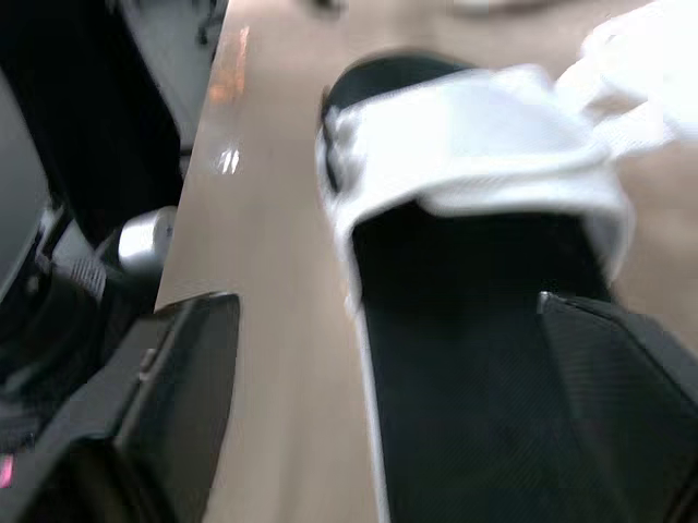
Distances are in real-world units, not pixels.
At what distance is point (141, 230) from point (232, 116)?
0.197 metres

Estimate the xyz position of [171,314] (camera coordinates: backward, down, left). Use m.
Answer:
(-0.075, 0.009, 0.031)

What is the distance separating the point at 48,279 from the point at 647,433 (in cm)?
35.4

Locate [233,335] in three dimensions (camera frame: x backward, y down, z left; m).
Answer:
(-0.092, 0.015, 0.025)

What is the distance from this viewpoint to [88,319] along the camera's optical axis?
12.79 inches

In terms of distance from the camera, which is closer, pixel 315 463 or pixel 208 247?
pixel 315 463

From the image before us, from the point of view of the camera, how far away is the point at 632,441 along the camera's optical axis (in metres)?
0.069

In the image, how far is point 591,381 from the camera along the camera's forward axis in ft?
0.266

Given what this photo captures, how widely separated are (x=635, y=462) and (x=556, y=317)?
3.3 centimetres

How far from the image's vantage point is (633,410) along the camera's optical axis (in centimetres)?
6.8

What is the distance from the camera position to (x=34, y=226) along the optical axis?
0.257 metres

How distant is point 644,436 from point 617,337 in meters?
0.016

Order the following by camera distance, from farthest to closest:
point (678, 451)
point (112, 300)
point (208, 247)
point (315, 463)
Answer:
point (112, 300) > point (208, 247) > point (315, 463) > point (678, 451)

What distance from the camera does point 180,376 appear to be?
6.4 cm

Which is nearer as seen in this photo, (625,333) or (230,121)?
(625,333)

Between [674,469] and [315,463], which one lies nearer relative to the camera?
[674,469]

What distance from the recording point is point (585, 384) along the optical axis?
0.274ft

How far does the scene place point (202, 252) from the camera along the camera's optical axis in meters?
0.225

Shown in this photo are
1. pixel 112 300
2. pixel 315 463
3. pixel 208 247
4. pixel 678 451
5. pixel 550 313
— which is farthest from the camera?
pixel 112 300

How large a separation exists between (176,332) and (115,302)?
335 millimetres

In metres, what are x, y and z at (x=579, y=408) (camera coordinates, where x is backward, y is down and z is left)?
(-0.085, 0.029, -0.046)

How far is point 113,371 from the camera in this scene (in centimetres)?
6.2

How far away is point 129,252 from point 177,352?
406 mm
